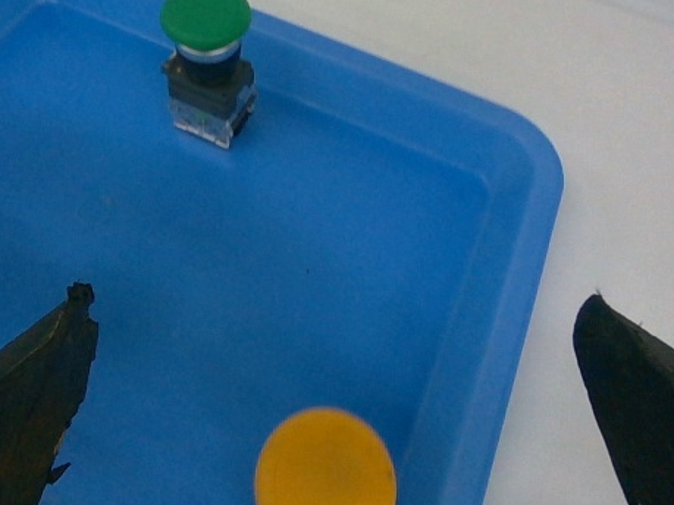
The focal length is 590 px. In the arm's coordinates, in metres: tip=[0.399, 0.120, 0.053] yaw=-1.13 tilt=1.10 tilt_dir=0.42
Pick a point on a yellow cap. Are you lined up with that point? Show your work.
Yellow cap: pixel (326, 471)
Going straight down, the gripper lands at: (302, 418)
Gap right in the image ≈ 0.006 m
Gap up in the image ≈ -0.013 m
Image right, in the arm's axes = (cos(yaw), sin(yaw)) = (cos(-1.13), sin(-1.13)) = (0.427, -0.904)
Image up, in the arm's axes = (-sin(yaw), cos(yaw)) = (0.904, 0.427)
Move = gap right × image right + gap up × image up = 0.006 × (0.427, -0.904) + (-0.013) × (0.904, 0.427) = (-0.009, -0.011) m
Goal = tip + move = (0.399, 0.120) + (-0.009, -0.011) = (0.390, 0.109) m
Length of the move = √((-0.009)² + (-0.011)²) = 0.014 m
Lined up (within 0.02 m)? 0.014 < 0.02, so yes
